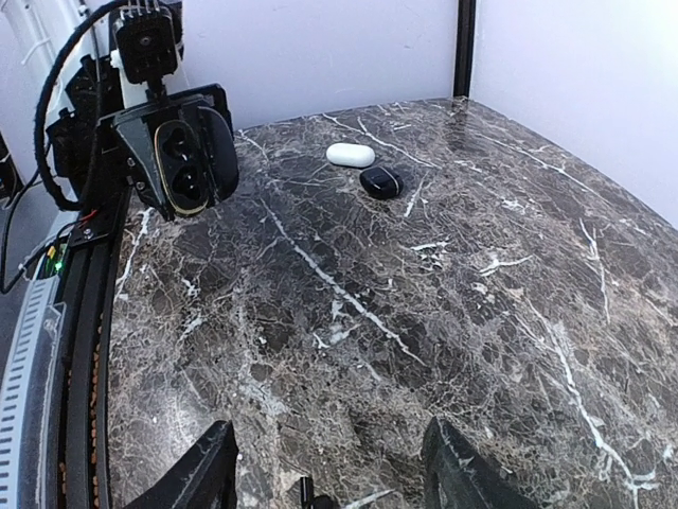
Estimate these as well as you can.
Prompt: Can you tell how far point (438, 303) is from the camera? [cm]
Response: 29.6 cm

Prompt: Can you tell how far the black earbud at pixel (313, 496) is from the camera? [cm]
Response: 18.4 cm

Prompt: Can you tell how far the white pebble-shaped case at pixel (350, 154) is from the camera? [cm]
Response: 47.5 cm

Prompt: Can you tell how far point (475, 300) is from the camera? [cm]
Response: 29.5 cm

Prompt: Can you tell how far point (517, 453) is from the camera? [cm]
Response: 19.2 cm

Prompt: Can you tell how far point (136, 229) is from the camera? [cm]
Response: 40.4 cm

